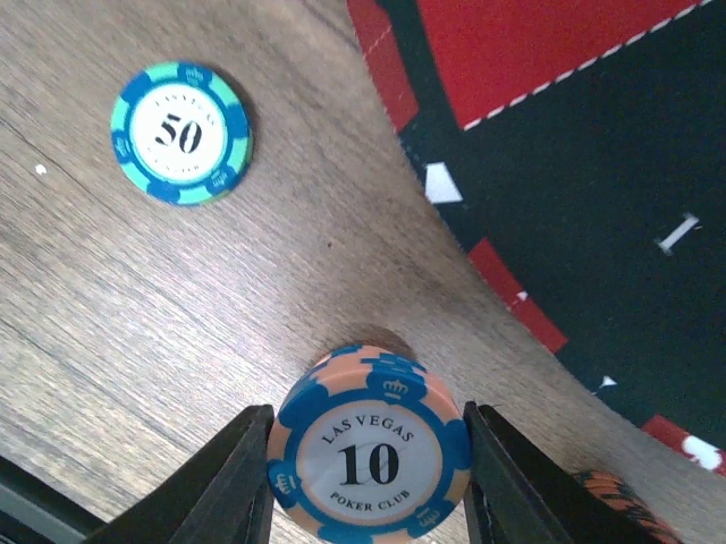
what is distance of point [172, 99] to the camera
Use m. 0.126 metres.
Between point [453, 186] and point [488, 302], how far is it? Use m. 0.039 metres.
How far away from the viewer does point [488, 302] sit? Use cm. 14.3 centimetres.
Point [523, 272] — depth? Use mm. 139 millimetres.
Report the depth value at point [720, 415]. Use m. 0.147 metres.
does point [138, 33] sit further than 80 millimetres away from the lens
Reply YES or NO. YES.
